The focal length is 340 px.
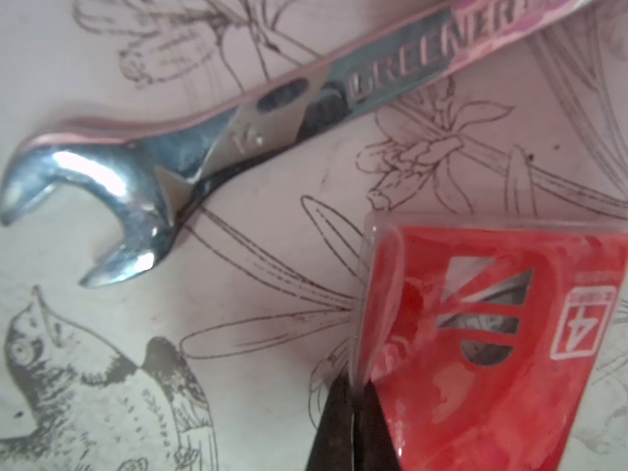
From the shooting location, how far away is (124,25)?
2.39 inches

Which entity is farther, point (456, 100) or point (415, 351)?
point (415, 351)

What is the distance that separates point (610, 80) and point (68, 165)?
120 mm

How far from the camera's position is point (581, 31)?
68 millimetres

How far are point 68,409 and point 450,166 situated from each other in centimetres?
10.6

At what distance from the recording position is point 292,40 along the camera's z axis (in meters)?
0.063

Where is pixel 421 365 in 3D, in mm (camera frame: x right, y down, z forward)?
(30, 33, 94)

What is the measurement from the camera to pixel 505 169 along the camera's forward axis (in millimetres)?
79

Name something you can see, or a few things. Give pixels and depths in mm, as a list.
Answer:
- red packet (488, 329): 92 mm

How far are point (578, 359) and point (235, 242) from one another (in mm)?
105

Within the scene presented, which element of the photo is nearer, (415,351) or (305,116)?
(305,116)

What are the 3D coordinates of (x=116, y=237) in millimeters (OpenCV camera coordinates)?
(-40, 0, 75)

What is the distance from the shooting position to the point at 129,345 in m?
0.086

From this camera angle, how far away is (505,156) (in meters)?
0.078

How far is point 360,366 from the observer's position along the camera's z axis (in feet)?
0.306

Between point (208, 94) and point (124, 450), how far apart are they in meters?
0.087

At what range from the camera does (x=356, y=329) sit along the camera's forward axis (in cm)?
9.2
